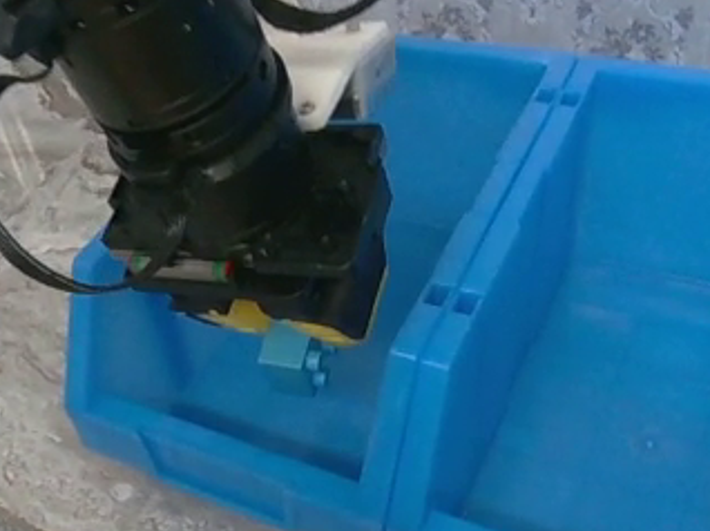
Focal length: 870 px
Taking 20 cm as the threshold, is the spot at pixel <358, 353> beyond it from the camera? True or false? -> True.
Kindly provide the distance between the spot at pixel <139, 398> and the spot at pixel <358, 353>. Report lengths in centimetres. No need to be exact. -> Roughly 12 cm.
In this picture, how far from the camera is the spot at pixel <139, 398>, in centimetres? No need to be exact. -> Roughly 40 cm.
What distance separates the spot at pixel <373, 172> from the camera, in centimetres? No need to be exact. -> Roughly 30 cm.
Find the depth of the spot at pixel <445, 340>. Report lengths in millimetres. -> About 308 mm.
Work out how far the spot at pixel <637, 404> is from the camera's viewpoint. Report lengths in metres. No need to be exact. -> Around 0.42 m.
